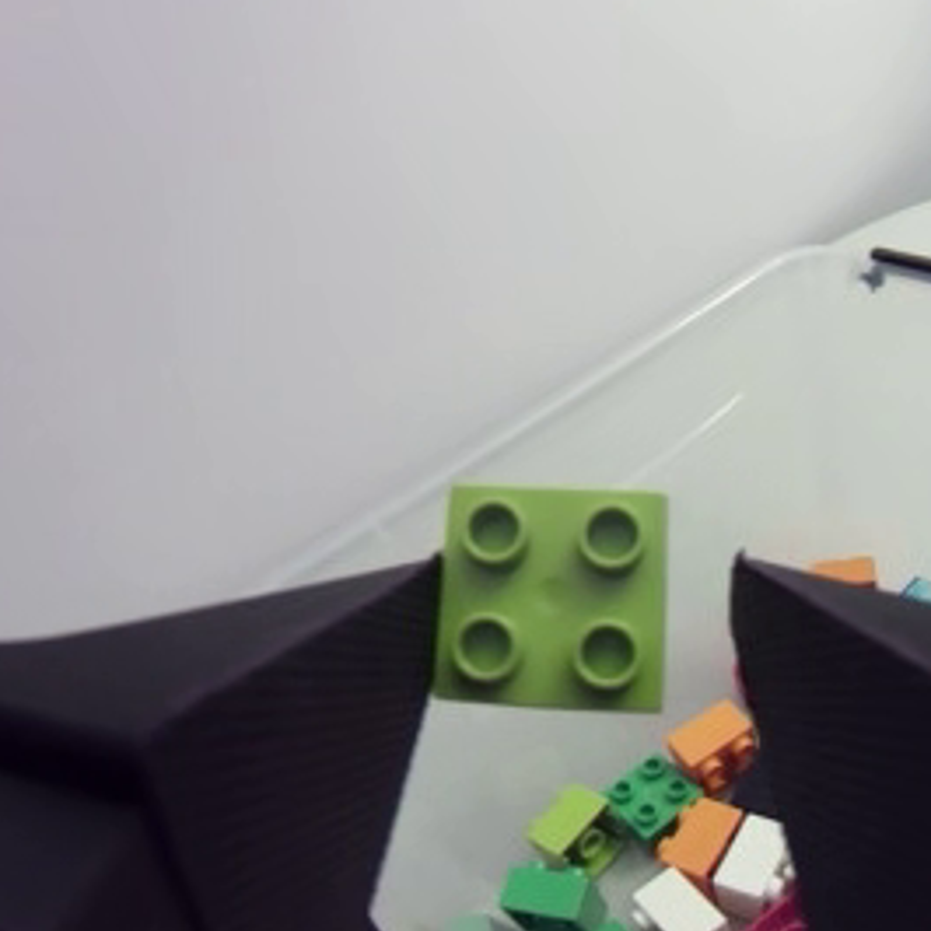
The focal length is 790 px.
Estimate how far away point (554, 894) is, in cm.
24.4
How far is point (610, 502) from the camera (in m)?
0.103
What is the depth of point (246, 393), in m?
0.457
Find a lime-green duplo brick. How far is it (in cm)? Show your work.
Position in the image: (554, 600)
Edges: (547, 709), (556, 492)
Apparent size = sqrt((556 - 547)**2 + (709 - 492)**2) = 217 px
Real size ~ 2.8 cm
Depth = focal length * real size / apparent size = 790 * 2.8 / 217 = 10.2 cm
